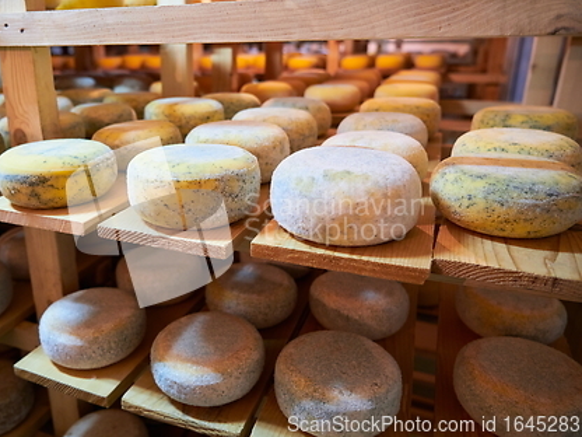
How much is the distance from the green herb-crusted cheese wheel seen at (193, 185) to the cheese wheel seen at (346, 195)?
28.3cm
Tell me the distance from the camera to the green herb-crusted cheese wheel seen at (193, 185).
108.1cm
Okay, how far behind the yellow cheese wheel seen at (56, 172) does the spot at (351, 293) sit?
24.3cm
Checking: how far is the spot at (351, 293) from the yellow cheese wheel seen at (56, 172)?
75.5cm
